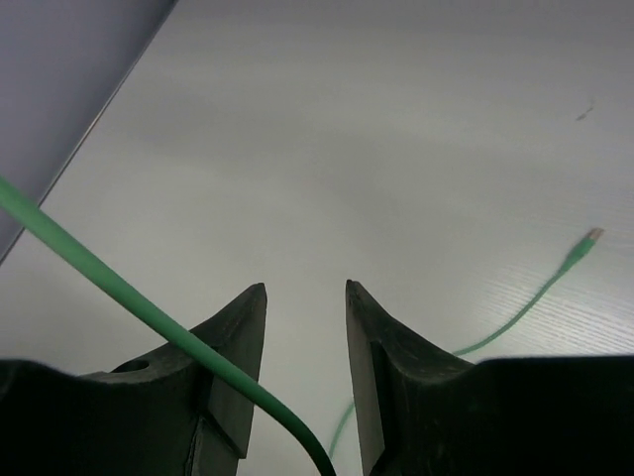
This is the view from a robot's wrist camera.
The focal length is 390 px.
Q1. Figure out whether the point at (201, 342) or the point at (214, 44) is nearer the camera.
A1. the point at (201, 342)

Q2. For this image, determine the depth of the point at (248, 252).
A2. 427 millimetres

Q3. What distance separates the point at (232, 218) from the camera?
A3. 452 millimetres

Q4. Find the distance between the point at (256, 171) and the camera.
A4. 466 millimetres

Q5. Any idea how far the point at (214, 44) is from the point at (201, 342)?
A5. 616 millimetres

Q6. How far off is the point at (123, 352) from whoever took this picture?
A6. 433 millimetres

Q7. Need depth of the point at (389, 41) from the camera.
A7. 474 millimetres

